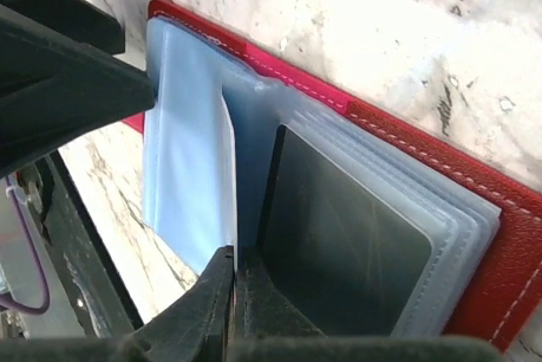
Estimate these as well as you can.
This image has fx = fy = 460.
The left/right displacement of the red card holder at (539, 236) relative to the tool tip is 59 mm right.
